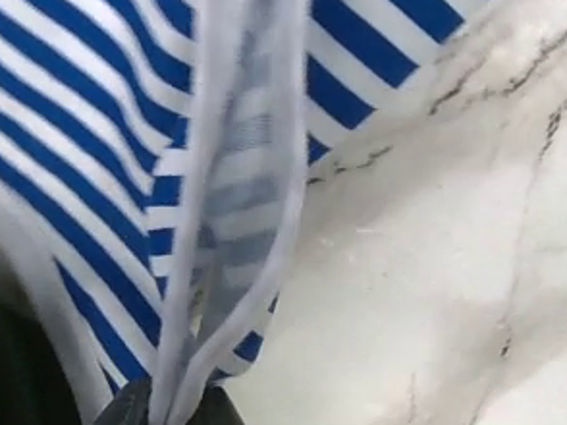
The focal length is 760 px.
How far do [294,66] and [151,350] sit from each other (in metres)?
0.076

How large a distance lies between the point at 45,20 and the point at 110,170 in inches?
1.30

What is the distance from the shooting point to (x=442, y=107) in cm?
15.2

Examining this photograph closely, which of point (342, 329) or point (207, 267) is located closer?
point (207, 267)

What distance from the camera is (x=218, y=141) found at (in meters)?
0.151

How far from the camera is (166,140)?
156 mm

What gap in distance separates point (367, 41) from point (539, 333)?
0.252 feet

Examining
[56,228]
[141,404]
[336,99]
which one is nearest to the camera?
[141,404]

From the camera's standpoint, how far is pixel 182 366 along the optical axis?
0.436ft

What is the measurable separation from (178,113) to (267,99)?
0.061 ft

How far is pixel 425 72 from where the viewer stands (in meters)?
0.149

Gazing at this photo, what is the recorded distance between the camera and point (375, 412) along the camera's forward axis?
18.8cm

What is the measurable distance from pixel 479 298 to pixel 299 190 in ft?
0.160

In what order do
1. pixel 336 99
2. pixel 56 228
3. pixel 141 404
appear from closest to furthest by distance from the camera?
pixel 141 404, pixel 336 99, pixel 56 228

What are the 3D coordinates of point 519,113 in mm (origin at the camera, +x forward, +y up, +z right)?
(151, 18, 44)

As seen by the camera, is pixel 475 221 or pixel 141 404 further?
pixel 475 221

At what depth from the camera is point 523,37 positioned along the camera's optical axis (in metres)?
0.145

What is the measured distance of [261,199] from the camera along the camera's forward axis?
155 millimetres

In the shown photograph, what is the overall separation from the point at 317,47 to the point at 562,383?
97mm

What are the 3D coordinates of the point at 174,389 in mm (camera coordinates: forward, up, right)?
(129, -31, -19)

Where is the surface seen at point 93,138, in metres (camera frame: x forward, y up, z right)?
(0.161, 0.016, -0.040)

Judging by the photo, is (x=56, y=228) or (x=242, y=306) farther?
(x=56, y=228)

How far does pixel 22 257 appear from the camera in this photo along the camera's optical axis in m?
0.175
